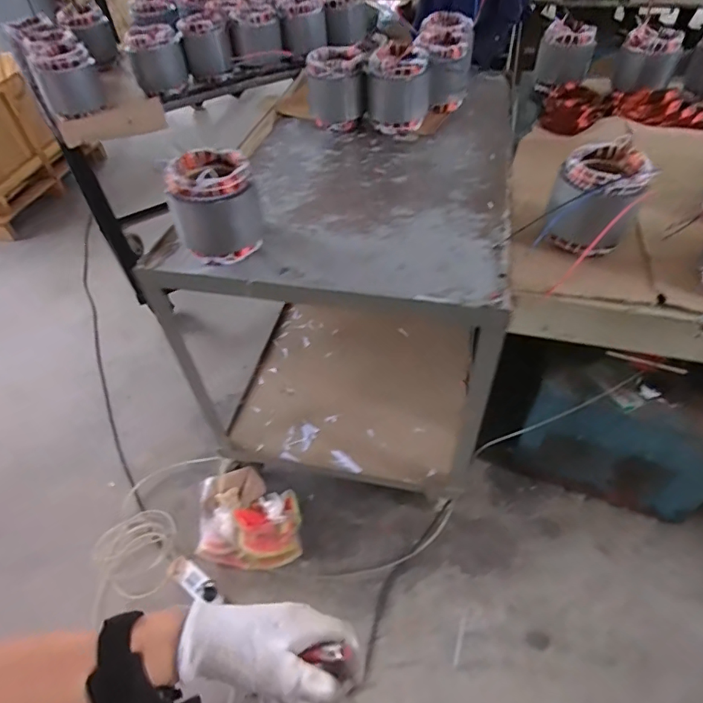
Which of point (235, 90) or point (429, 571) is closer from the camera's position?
point (429, 571)

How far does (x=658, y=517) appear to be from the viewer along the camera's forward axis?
4.584ft

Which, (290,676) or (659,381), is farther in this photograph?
(659,381)

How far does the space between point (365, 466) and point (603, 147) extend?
3.071 feet

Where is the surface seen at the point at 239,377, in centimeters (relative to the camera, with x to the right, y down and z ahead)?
(-43.2, 9.9, 184.4)

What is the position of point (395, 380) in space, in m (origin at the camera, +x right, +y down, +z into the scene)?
(0.144, 0.097, 1.588)

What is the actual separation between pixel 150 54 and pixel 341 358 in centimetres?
116.3

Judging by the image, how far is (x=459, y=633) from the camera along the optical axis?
48.40 inches

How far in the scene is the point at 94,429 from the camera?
1.811 meters

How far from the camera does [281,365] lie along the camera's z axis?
1628 millimetres

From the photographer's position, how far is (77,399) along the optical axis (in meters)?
1.885

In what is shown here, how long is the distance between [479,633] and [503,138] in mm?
1279

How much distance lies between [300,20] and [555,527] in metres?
1.845

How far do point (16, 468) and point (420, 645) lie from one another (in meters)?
1.583

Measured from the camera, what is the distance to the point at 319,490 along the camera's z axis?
1.495 metres

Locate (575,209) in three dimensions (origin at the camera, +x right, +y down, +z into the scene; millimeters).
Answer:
(410, -261, 889)

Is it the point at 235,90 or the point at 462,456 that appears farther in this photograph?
the point at 235,90

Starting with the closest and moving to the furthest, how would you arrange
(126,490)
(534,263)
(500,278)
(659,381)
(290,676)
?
(290,676)
(500,278)
(534,263)
(659,381)
(126,490)

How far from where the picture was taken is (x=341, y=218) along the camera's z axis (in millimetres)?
1030

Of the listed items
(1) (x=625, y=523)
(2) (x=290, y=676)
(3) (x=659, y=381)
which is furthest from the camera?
(1) (x=625, y=523)

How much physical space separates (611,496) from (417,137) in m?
1.159

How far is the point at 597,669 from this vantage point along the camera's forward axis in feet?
3.892

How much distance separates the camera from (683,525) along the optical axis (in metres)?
1.404
